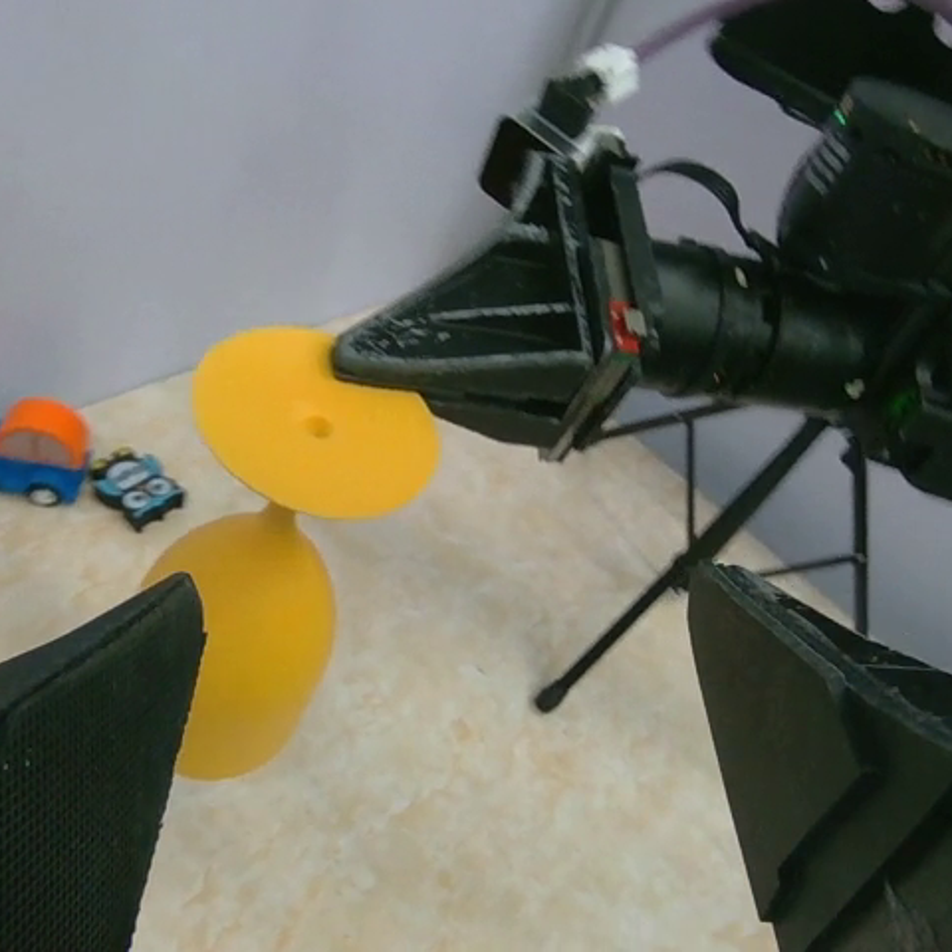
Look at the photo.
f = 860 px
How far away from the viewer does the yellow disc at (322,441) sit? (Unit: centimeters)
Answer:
24.9 centimeters
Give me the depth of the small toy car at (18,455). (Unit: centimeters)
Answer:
64.5 centimeters
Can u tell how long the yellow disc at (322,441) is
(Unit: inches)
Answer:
2.9 inches
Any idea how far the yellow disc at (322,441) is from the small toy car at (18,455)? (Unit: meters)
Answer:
0.493 meters
